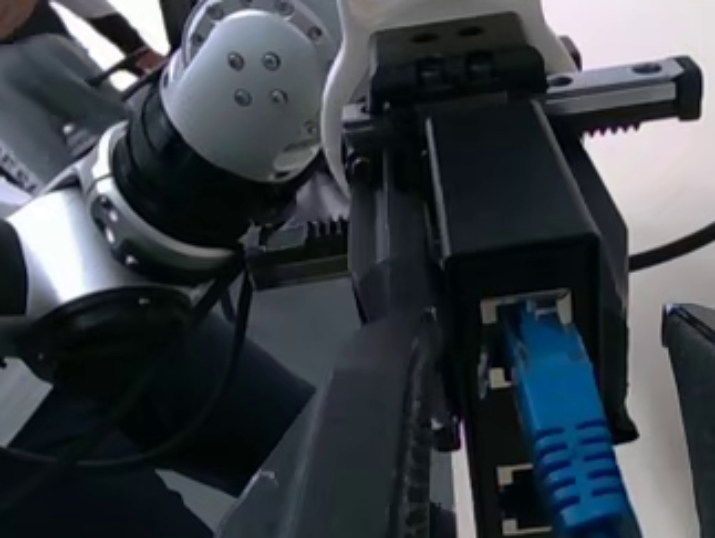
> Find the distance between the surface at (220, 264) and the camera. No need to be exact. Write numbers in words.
thirty-three centimetres
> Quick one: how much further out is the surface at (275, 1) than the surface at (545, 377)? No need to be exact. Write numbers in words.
fifteen centimetres
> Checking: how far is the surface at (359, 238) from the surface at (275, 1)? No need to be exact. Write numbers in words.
thirteen centimetres
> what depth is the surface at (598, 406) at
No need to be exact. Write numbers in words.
ten centimetres
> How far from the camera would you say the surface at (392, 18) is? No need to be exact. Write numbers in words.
seventeen centimetres
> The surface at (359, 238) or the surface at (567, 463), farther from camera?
the surface at (359, 238)
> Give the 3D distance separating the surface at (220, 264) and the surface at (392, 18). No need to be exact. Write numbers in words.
eighteen centimetres
